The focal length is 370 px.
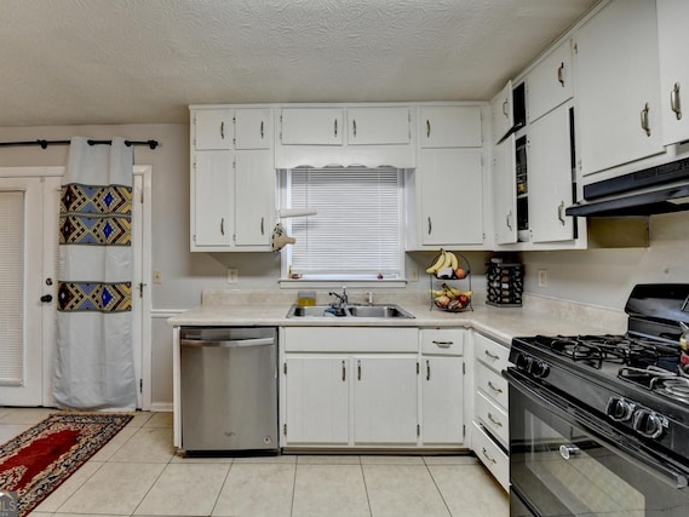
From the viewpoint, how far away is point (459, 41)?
76.0 inches

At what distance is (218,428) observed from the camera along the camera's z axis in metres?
2.21

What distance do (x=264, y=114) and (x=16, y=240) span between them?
2.34 metres

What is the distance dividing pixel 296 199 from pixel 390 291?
1.05 m

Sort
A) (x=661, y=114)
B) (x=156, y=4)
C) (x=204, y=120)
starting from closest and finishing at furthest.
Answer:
(x=661, y=114) → (x=156, y=4) → (x=204, y=120)

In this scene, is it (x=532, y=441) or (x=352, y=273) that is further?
(x=352, y=273)

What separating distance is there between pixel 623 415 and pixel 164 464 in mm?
2321

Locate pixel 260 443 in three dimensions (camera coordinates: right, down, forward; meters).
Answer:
(-0.52, 1.14, 2.22)

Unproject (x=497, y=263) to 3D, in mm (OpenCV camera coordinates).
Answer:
(1120, 36, 2750)

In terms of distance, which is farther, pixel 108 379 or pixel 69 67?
pixel 108 379

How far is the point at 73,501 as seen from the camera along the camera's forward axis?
181cm

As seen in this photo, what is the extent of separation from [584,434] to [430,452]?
1.38 m

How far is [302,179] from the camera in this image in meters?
2.93

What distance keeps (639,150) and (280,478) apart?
7.49 ft

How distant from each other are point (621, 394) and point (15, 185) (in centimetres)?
409

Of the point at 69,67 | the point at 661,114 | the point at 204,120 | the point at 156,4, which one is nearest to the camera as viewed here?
the point at 661,114

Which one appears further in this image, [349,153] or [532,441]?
[349,153]

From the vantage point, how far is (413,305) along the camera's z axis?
113 inches

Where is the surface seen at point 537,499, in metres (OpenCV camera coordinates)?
(0.70, 0.88, 1.37)

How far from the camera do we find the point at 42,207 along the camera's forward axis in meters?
2.92

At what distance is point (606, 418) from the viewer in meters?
1.10

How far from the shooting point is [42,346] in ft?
9.53

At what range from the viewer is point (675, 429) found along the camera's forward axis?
0.90m
